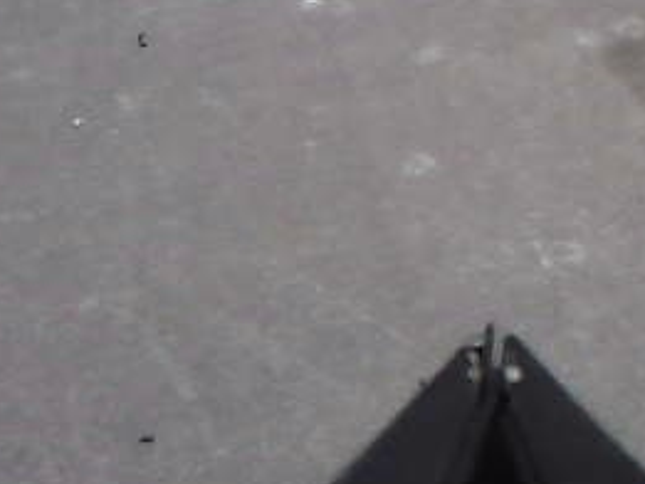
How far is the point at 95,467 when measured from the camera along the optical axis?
0.981ft

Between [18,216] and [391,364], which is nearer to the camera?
[391,364]

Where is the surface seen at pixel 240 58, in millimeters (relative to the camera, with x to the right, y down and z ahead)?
(-34, -78, 478)

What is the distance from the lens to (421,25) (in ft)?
1.58

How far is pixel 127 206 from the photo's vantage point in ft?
1.30

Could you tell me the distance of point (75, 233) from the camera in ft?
1.27

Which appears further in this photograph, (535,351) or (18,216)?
(18,216)

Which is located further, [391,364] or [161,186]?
[161,186]

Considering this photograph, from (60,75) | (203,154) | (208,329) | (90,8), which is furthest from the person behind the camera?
(90,8)

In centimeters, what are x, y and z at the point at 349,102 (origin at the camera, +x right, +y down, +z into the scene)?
(1.0, -5.4, 43.5)

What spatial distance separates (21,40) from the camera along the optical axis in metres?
0.52

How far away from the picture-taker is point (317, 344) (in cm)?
32.4

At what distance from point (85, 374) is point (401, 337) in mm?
88

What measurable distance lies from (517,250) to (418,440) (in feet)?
0.81

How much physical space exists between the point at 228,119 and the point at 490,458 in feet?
1.09

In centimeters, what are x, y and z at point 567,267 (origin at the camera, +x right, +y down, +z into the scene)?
(7.3, 0.8, 33.4)

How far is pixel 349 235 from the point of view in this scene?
1.196 feet

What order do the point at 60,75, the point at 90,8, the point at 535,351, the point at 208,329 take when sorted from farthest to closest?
1. the point at 90,8
2. the point at 60,75
3. the point at 208,329
4. the point at 535,351

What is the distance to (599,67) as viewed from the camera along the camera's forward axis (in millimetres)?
431

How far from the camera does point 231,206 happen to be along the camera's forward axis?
1.271ft

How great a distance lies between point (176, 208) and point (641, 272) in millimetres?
158

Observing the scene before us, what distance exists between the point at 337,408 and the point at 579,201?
114mm

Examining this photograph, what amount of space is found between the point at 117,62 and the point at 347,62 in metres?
0.10
